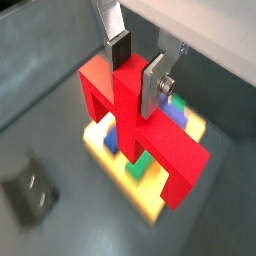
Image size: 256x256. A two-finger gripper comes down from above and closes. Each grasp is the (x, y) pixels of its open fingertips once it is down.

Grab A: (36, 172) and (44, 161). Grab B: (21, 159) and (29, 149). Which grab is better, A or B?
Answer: A

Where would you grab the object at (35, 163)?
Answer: [[39, 178], [49, 167]]

